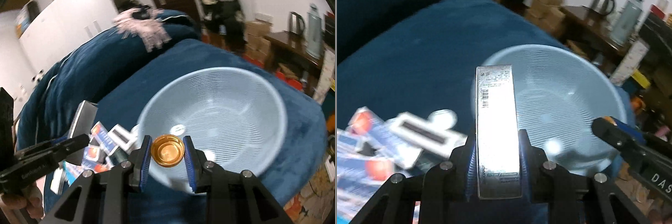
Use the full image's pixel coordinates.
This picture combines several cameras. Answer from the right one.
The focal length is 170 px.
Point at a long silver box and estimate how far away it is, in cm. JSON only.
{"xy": [497, 117], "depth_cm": 11.4}
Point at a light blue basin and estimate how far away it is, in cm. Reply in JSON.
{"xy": [572, 100], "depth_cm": 35.1}
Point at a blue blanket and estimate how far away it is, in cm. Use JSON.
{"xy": [405, 51], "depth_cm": 40.3}
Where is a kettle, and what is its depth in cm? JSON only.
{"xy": [603, 2], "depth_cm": 104.2}
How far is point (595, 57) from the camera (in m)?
1.042
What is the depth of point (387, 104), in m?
0.296
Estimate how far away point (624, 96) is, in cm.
43.9
